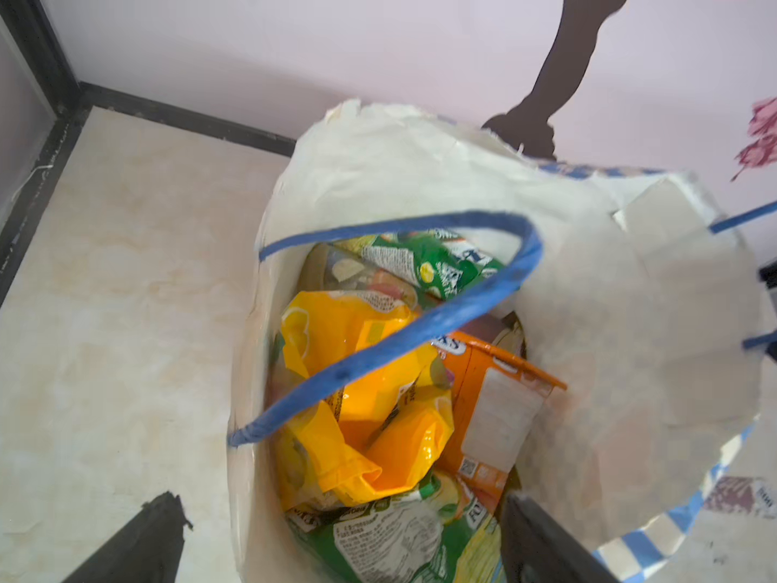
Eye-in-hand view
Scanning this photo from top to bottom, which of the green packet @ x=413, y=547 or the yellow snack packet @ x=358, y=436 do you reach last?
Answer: The green packet.
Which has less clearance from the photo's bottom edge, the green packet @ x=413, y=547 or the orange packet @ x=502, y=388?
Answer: The green packet.
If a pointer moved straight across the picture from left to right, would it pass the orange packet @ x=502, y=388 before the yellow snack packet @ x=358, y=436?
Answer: No.
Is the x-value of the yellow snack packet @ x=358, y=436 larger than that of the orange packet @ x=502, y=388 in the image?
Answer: No.
